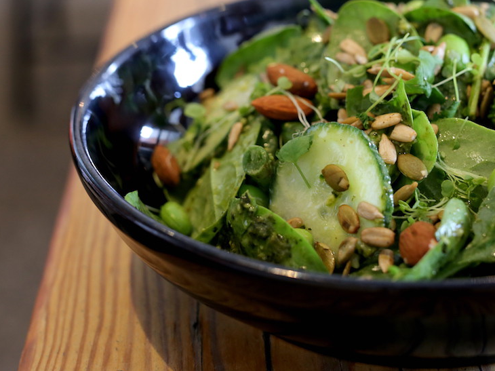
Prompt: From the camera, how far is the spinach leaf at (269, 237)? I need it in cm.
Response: It's roughly 29.5 cm from the lens.

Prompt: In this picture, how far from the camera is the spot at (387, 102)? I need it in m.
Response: The camera is 0.319 m from the spot at (387, 102).

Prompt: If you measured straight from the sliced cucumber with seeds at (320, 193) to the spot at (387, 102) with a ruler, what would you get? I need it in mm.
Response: They're about 38 mm apart.

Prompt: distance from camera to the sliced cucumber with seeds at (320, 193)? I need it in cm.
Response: It's roughly 31.0 cm from the lens.

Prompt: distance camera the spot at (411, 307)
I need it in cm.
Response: Its depth is about 25.0 cm.

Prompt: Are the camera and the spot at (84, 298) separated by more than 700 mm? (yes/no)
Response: No.

